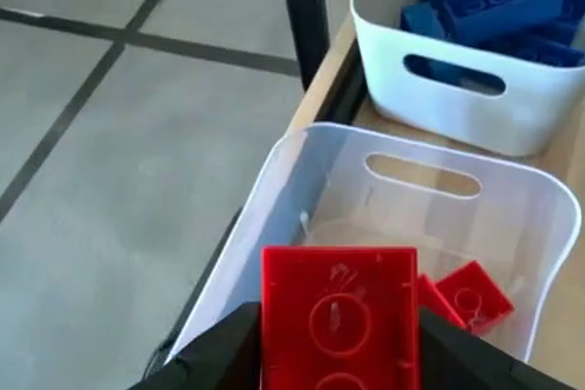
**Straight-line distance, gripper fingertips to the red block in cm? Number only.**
2.1

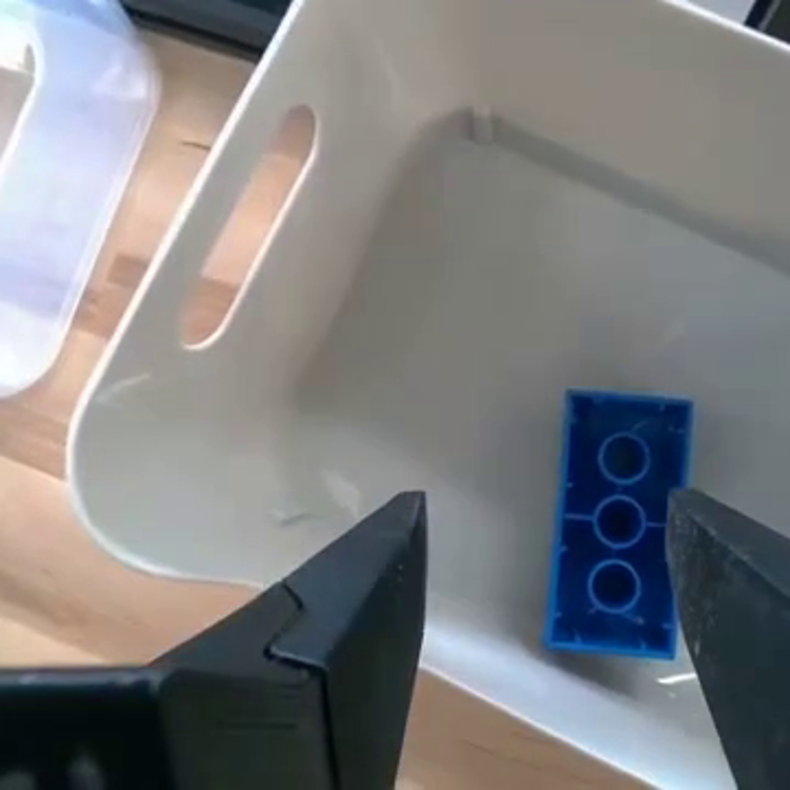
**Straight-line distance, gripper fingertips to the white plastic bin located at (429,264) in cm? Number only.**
12.2

